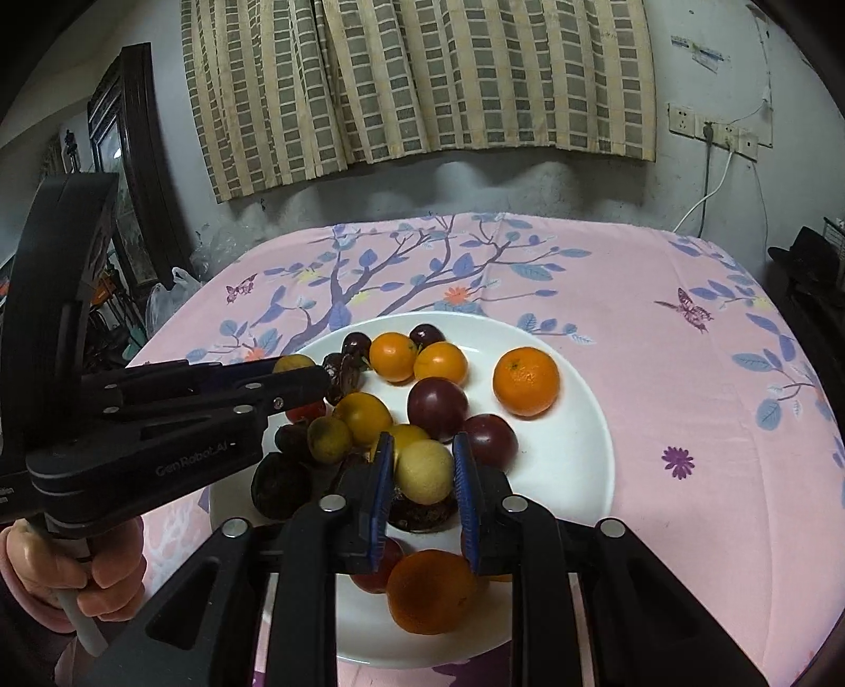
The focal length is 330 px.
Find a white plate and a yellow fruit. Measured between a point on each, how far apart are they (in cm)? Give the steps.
White plate: pixel (561, 468), depth ≈ 17.4 cm
Yellow fruit: pixel (362, 411), depth ≈ 19.5 cm
Gap across the image ≈ 12.4 cm
Depth gap = 19.5 - 17.4 = 2.1 cm
Straight-line distance = √(gap across the image² + depth gap²) = √(12.4² + 2.1²) = 12.6 cm
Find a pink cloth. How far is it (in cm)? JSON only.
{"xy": [687, 490], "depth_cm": 14.4}
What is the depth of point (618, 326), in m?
0.266
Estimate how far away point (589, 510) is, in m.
0.138
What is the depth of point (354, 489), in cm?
8.8
